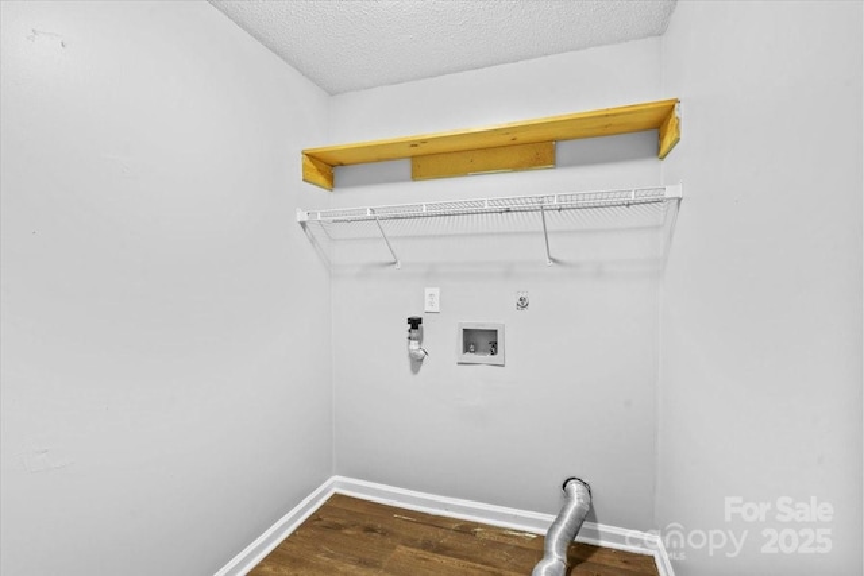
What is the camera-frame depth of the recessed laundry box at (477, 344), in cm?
199.7
